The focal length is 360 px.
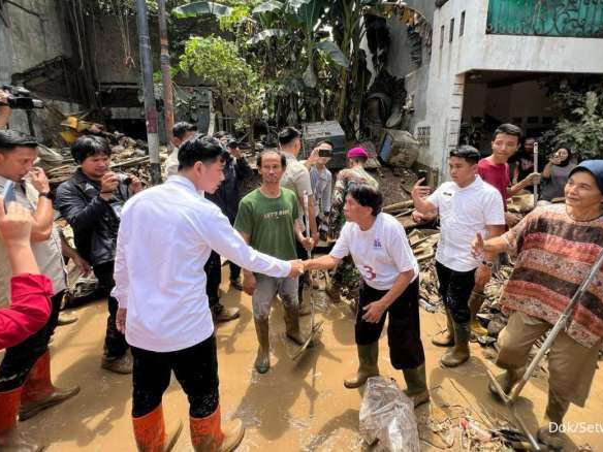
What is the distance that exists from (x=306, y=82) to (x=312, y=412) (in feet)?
27.3

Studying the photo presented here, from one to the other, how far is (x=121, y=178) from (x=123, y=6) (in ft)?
45.2

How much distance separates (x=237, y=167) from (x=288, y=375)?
9.33 feet

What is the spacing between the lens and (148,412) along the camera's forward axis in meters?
2.25

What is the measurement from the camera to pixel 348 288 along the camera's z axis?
4.93 m

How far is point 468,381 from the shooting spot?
3.36 meters

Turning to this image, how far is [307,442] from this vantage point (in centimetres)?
275

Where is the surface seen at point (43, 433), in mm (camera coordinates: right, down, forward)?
(-1982, 1602, 2841)

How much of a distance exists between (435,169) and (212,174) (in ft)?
24.8

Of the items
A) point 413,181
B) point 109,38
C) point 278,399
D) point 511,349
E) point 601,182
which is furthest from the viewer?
point 109,38

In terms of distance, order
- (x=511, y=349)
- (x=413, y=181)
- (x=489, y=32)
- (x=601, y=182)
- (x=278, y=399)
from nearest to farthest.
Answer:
1. (x=601, y=182)
2. (x=511, y=349)
3. (x=278, y=399)
4. (x=489, y=32)
5. (x=413, y=181)

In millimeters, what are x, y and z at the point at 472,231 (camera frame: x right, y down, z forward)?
(1548, 51, 3232)

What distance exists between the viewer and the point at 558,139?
7125 millimetres

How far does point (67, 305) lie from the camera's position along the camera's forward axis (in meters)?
4.85

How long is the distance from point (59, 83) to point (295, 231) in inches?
553

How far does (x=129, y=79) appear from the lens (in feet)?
49.4

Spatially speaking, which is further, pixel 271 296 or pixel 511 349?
pixel 271 296

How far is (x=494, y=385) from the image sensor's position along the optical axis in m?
3.12

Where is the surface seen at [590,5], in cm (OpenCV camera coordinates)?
(547, -418, 671)

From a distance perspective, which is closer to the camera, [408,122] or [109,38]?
[408,122]

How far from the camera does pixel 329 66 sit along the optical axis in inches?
395

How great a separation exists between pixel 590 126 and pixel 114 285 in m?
8.40

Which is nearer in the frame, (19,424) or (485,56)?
(19,424)
